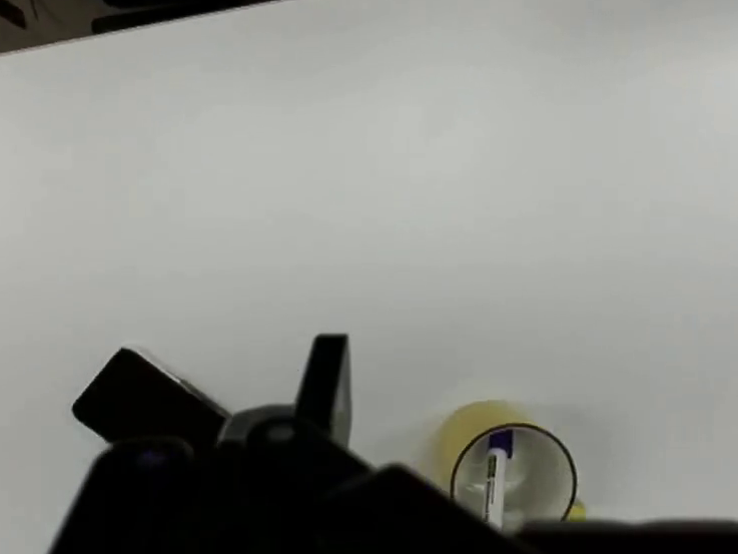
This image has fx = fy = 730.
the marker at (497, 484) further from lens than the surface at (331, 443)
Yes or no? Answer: yes
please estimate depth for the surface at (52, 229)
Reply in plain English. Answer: I'd estimate 574 millimeters.
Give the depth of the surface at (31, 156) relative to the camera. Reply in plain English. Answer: I'd say 567 millimeters.
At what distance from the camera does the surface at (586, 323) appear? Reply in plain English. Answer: 613 millimeters or so.
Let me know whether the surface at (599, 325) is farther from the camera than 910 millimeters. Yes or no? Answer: no
